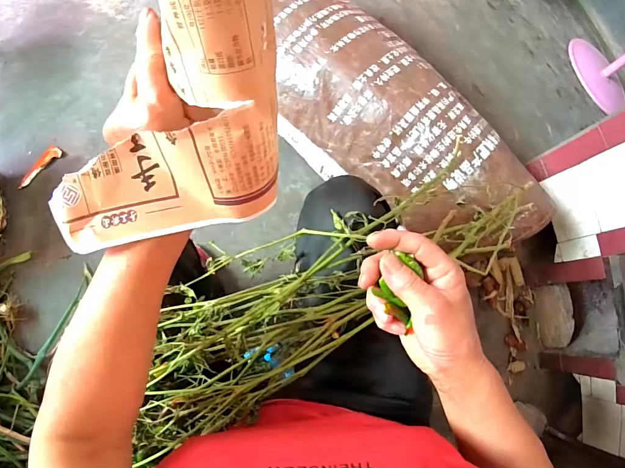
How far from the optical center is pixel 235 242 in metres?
0.85

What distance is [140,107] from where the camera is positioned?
0.636ft

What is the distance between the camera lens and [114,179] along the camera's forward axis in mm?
209

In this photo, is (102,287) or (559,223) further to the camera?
(559,223)

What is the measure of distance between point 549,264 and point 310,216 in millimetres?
738

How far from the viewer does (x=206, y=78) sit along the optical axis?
16.6 centimetres

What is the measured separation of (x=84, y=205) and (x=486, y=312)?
3.176 feet

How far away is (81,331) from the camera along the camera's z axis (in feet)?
0.71

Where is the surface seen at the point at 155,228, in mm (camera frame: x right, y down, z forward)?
(-101, -5, 231)

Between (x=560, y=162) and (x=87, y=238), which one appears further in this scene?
(x=560, y=162)

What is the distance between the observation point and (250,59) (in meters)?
0.16

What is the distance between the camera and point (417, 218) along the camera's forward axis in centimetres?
71.1

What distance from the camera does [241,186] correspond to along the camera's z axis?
8.61 inches

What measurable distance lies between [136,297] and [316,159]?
1.902 ft

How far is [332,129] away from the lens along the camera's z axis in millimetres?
692

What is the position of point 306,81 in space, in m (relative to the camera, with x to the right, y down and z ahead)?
(-0.005, -0.288, 0.673)

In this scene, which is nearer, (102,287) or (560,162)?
(102,287)

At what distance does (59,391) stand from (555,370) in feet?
3.65

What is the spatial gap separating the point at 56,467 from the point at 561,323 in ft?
3.62

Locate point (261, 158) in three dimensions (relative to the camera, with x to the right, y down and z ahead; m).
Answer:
(-0.028, -0.043, 0.210)

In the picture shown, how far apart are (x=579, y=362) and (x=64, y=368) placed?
3.498 ft
